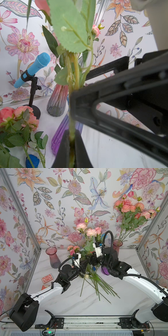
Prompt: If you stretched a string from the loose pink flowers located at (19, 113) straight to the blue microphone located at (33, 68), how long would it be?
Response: Approximately 17.3 centimeters.

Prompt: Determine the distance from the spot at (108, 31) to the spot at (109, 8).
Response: The distance is about 14.0 centimeters.

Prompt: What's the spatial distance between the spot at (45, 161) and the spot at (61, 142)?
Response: Best guess: 30.0 centimeters.

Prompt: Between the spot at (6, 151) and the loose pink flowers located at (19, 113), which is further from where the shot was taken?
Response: The loose pink flowers located at (19, 113) is the farther one.

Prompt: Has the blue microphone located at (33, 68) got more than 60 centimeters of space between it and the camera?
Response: No

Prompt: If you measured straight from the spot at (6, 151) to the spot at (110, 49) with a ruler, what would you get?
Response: They're about 74.7 centimeters apart.

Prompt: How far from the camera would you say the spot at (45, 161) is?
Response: Close to 29.1 centimeters.

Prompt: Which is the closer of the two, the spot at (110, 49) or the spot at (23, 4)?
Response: The spot at (23, 4) is nearer the lens.

